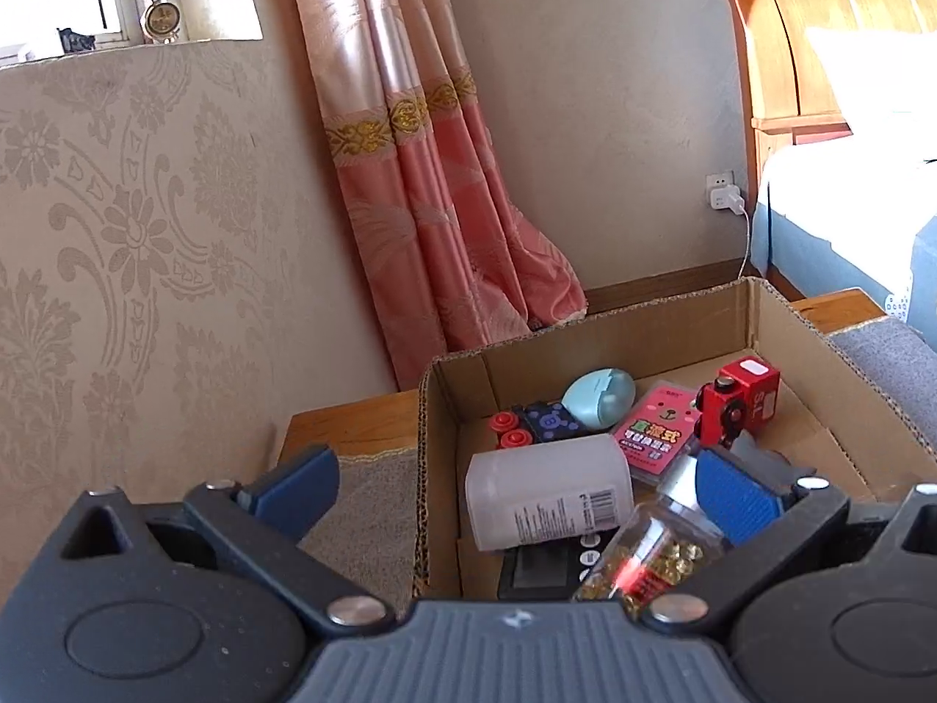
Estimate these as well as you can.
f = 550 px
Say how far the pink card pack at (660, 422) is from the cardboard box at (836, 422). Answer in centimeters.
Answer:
12
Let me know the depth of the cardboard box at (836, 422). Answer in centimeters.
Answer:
30
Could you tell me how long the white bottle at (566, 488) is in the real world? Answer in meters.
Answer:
0.08
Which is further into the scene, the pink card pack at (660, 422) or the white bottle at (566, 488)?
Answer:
pink card pack
